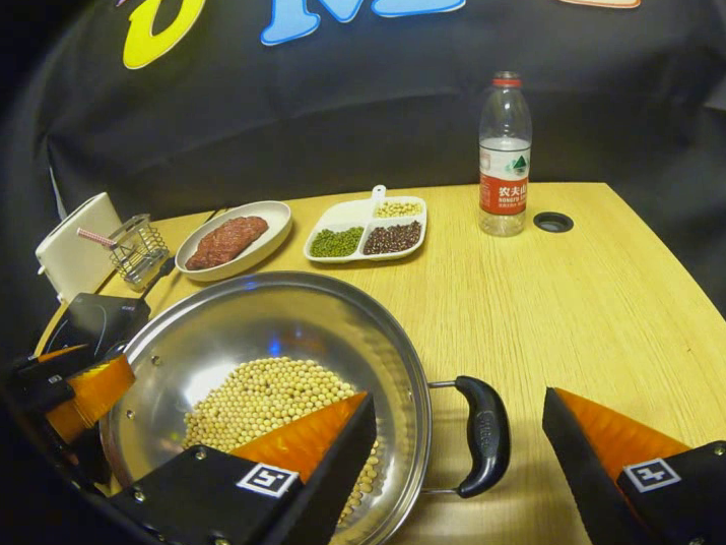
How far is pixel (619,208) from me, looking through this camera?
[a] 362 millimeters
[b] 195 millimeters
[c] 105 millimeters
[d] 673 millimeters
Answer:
a
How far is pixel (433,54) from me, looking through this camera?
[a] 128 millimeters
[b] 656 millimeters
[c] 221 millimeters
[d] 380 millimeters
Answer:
d
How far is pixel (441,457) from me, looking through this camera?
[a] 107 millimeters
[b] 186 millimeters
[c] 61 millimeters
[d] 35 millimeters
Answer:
b
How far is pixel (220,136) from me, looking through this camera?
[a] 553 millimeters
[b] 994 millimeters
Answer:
a
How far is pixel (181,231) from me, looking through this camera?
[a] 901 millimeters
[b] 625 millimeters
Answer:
b
